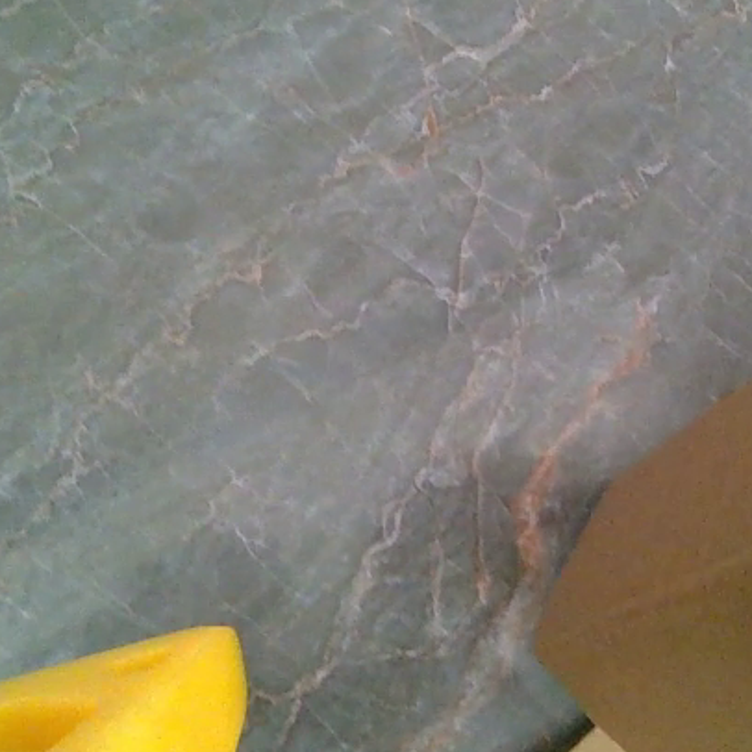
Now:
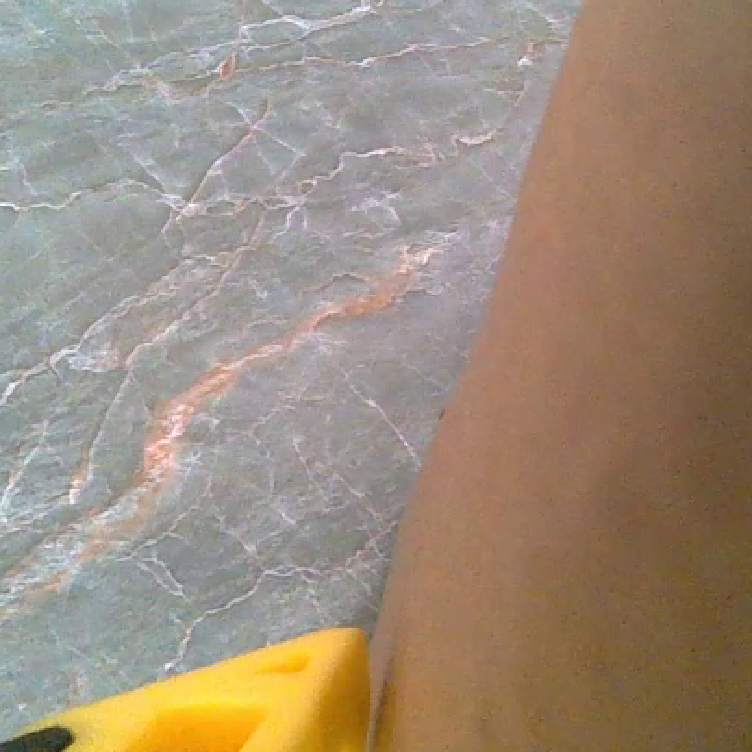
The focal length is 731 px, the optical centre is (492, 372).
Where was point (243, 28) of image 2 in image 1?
[427, 72]
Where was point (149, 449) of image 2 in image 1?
[520, 541]
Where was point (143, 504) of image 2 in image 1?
[534, 590]
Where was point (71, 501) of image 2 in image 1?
[483, 601]
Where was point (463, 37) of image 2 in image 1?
[613, 45]
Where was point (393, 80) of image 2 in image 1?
[573, 112]
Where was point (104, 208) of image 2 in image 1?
[393, 316]
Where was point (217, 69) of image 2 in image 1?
[424, 129]
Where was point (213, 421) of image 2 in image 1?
[556, 504]
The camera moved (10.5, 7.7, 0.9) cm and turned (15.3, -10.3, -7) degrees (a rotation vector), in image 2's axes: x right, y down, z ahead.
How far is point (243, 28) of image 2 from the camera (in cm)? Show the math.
Same point in image 1: (427, 72)
Lens distortion: small
With the camera's turn undone = (427, 72) rotated by (-15.3, 10.3, 7) degrees = (582, 284)
Shift in x = 582 - 243 = 339 px
Pixels from centre = 582 - 492 = 90 px
Depth = (focal length · move right - pixels from centre · move ahead) / shift = (731 · 10.5 - 90 · 0.9) / 339 = (7675.5 - 81) / 339 = 7594.5 / 339 = 22.4 cm
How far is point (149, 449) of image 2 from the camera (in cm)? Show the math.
Same point in image 1: (520, 541)
Lens distortion: small
With the camera's turn undone = (520, 541) rotated by (-15.3, 10.3, 7) degrees = (628, 784)
Shift in x = 628 - 149 = 479 px
Pixels from centre = 628 - 492 = 136 px
Depth = (focal length · move right - pixels from centre · move ahead) / shift = (731 · 10.5 - 136 · 0.9) / 479 = (7675.5 - 122.4) / 479 = 7553.1 / 479 = 15.8 cm
